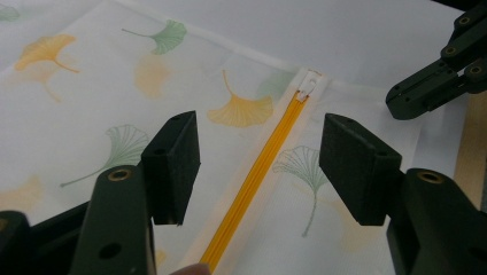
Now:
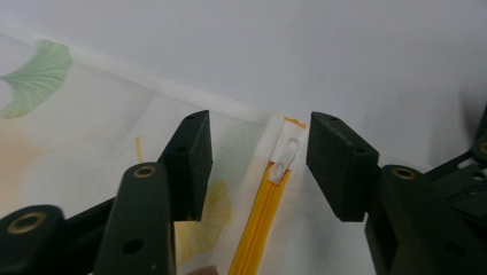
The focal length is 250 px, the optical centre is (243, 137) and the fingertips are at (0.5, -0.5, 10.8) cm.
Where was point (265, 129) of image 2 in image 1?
[294, 76]
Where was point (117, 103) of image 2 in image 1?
[210, 55]
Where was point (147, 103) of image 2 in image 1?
[227, 57]
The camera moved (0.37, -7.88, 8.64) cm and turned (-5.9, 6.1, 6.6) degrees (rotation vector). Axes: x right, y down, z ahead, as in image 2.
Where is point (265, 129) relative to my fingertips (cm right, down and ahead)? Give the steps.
Same point in image 1: (294, 76)
Lens distortion: small
Without the rotation = (294, 76) rotated by (5.9, -6.1, -6.6) degrees = (259, 45)
Shift in y = 45 - 129 = -84 px
Pixels from centre = 45 - 137 = -92 px
Depth = (focal length · move down - pixels from centre · move ahead) / shift = (250 · (-7.88) - (-92) · 8.64) / (-84) = (-1970 - (-794.88)) / (-84) = -1175.12 / (-84) = 14.0 cm
Right of the camera = (x - centre x) · depth / focal length = (265 - 243) · 14.0 / 250 = 1.2 cm
Down from the camera = (y - centre y) · depth / focal length = (129 - 137) · 14.0 / 250 = -0.4 cm
Offset = (right, down, depth) - fingertips = (1.2, -0.4, 14.0) - (0.5, -0.5, 10.8) = (0.7, 0.1, 3.2) cm
Between the fingers? no
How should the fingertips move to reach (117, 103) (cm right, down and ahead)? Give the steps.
Same point in image 1: (210, 55)
Lens distortion: small
Without the rotation = (210, 55) rotated by (5.9, -6.1, -6.6) degrees = (169, 29)
Shift in y = 29 - 103 = -74 px
Pixels from centre = 29 - 137 = -108 px
Depth = (focal length · move down - pixels from centre · move ahead) / shift = (250 · (-7.88) - (-108) · 8.64) / (-74) = (-1970 - (-933.12)) / (-74) = -1036.88 / (-74) = 14.0 cm
Right of the camera = (x - centre x) · depth / focal length = (117 - 243) · 14.0 / 250 = -7.1 cm
Down from the camera = (y - centre y) · depth / focal length = (103 - 137) · 14.0 / 250 = -1.9 cm
Offset = (right, down, depth) - fingertips = (-7.1, -1.9, 14.0) - (0.5, -0.5, 10.8) = (-7.6, -1.4, 3.2) cm
Between the fingers? no
